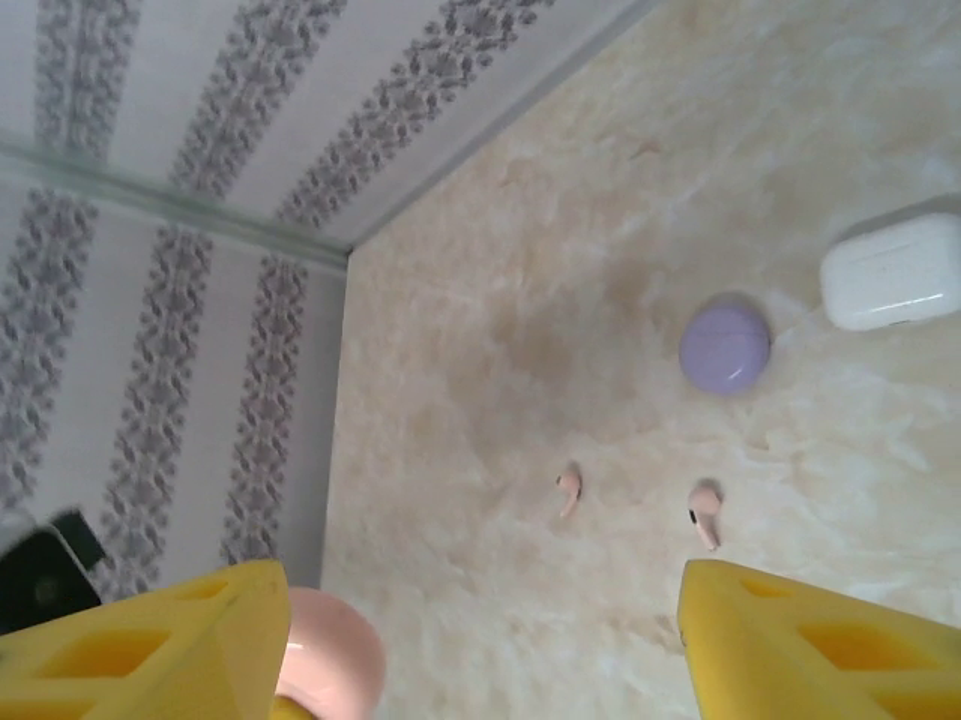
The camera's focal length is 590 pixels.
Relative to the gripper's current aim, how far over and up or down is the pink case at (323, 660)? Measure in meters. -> 0.042 metres to the left and 0.065 metres down
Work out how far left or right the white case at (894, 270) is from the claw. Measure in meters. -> 0.180 metres to the right
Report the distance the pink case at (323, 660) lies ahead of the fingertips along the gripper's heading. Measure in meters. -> ~0.037 metres
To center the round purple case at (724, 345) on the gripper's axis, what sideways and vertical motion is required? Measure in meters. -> 0.130 metres to the right and 0.054 metres down
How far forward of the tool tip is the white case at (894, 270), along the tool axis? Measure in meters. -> ~0.177 metres
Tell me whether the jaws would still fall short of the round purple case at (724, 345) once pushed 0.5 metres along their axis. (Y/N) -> N
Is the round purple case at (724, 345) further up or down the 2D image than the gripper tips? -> up
